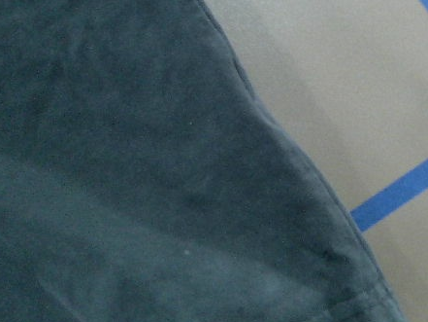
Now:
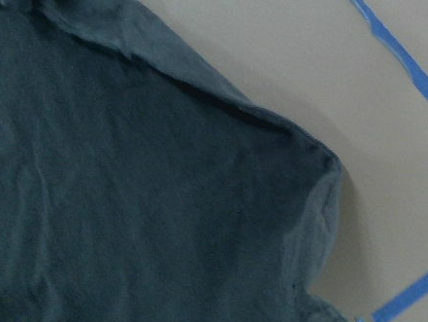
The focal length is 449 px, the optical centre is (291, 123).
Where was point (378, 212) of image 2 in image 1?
[311, 110]
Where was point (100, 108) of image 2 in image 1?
out of view
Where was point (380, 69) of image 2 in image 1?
out of view
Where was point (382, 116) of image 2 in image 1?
out of view
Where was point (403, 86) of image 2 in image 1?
out of view
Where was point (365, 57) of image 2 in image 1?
out of view
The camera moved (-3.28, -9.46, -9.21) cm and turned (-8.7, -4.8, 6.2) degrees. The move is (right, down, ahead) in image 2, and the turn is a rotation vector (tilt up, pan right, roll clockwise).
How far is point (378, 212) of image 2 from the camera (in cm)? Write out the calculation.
In image 1: (311, 110)
Lens distortion: small
With the camera's turn undone = (311, 110) rotated by (8.7, 4.8, -6.2) degrees = (344, 36)
Shift in y = 36 - 212 = -176 px
Pixels from centre = 36 - 123 = -87 px
Depth = (focal length × move down - pixels from centre × move ahead) / shift = (449 × (-9.46) - (-87) × (-9.21)) / (-176) = (-4247.54 - 801.27) / (-176) = -5048.81 / (-176) = 28.7 cm
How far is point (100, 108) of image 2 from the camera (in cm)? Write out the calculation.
In image 1: out of view, so can't triangulate
Depth by eye ≈ 31.8 cm
